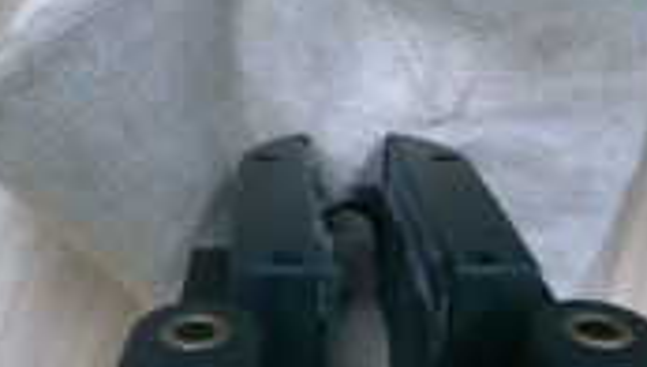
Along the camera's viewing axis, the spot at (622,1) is 0.125 metres out.
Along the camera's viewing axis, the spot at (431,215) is 0.086 metres out.
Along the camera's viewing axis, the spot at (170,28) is 0.095 metres out.
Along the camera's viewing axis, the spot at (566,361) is 0.067 metres out.
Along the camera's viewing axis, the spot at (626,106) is 0.121 metres out.
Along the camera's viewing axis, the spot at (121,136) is 0.092 metres out.
